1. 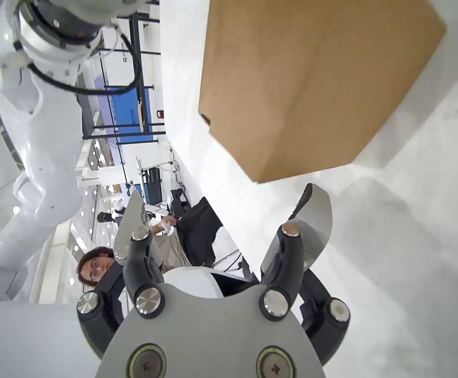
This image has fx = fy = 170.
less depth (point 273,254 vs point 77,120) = point 273,254
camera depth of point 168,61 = 43.6 cm
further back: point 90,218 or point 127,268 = point 90,218
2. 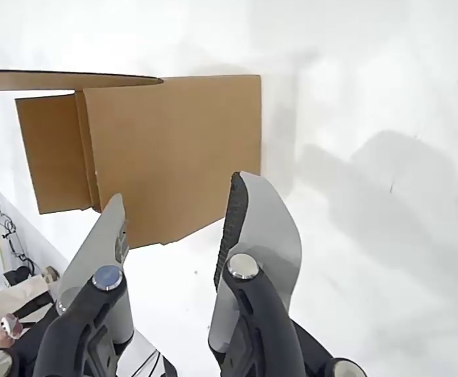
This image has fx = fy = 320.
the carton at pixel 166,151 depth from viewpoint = 15.1 cm
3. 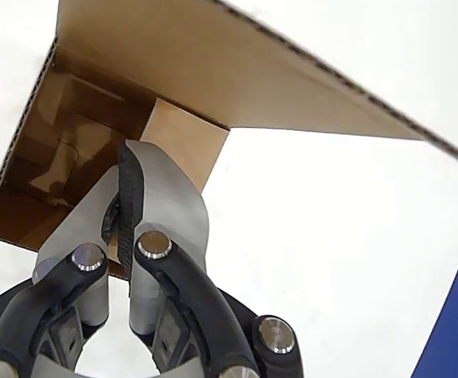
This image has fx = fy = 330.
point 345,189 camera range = 30.0 cm
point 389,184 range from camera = 32.0 cm
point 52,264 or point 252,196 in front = point 52,264
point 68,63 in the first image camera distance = 16.5 cm
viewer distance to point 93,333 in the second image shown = 7.1 cm
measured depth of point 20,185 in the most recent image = 18.0 cm
